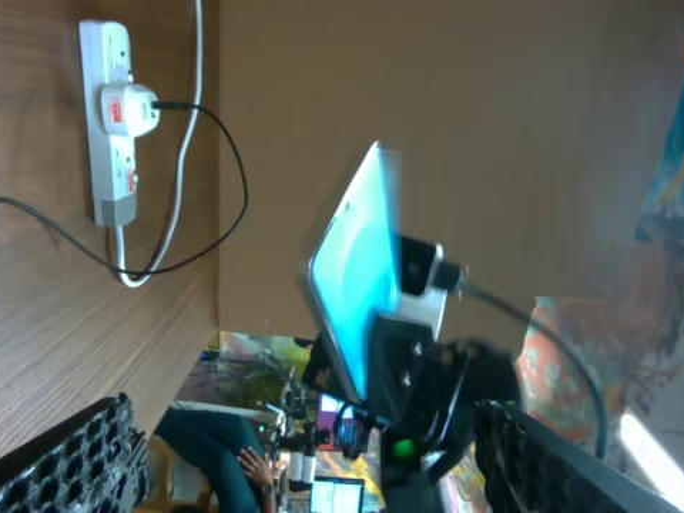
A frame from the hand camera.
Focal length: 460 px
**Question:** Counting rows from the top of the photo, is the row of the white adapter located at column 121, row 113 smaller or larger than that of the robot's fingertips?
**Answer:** The row number is smaller for the white adapter located at column 121, row 113.

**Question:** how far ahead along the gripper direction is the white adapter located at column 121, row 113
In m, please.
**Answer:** About 0.380 meters.

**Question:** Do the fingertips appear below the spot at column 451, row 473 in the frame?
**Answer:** No.

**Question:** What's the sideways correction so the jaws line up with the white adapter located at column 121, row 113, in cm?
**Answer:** Best guess: 18.0 centimeters to the left.

